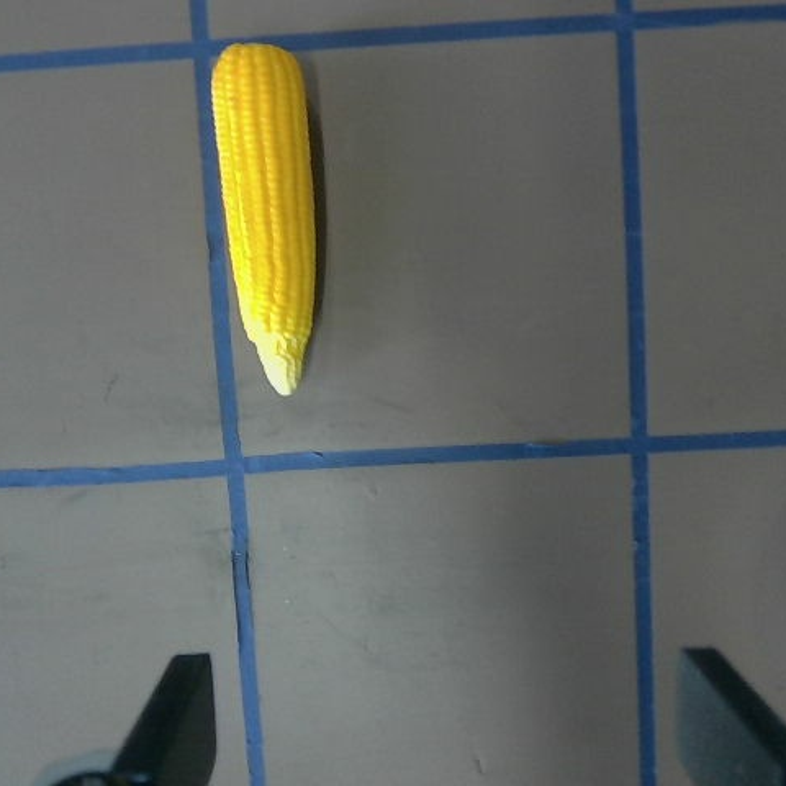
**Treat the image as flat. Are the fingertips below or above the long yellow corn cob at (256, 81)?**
Below.

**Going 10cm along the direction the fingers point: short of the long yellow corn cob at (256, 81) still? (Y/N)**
Y.

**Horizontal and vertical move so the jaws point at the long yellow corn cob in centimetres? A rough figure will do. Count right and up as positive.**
(-8, +20)

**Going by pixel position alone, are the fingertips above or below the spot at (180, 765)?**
Above.

